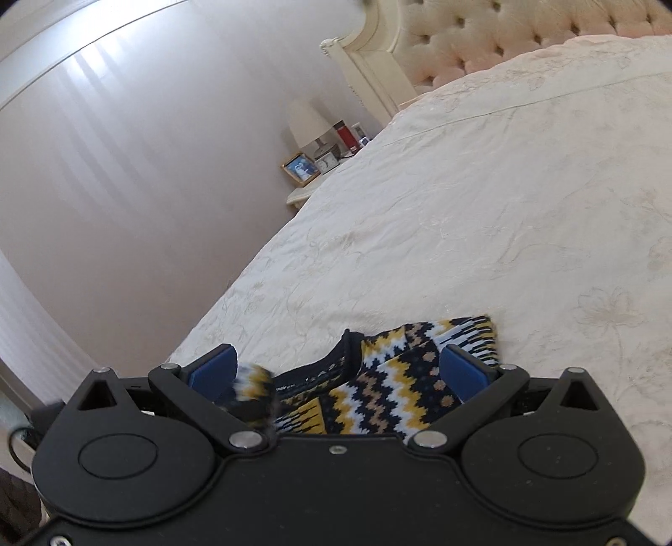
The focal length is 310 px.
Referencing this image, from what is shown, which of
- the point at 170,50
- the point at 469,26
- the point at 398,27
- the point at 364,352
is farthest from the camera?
the point at 170,50

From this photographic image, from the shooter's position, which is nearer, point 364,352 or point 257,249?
point 364,352

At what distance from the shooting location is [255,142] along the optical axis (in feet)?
4.754

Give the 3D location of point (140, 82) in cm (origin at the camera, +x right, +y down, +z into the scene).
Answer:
(-97.1, -96.9, 105.3)

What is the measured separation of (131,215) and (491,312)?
140.6 cm

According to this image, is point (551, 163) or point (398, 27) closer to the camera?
point (551, 163)

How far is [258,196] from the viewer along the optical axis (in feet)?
4.871

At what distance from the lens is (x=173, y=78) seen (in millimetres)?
1147

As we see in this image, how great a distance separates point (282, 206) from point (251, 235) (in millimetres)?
225

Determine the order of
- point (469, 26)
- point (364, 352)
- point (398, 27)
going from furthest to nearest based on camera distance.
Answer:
point (398, 27) → point (469, 26) → point (364, 352)

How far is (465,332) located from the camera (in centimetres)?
28.5

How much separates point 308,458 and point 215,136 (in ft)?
5.245

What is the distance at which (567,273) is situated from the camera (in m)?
0.265

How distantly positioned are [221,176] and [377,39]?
0.933 metres

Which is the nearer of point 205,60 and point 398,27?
point 398,27

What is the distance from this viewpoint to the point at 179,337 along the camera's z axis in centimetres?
129.6

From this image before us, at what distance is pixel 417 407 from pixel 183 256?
1.313m

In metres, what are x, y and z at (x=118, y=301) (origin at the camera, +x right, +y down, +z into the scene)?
(-0.975, 0.080, 1.126)

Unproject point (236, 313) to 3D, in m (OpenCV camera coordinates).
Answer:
(-0.234, 0.066, 0.677)

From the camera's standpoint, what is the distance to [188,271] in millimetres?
1314

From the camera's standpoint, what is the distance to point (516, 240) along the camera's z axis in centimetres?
34.1

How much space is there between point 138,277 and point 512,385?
57.03 inches

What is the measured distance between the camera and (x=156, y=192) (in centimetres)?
119.9
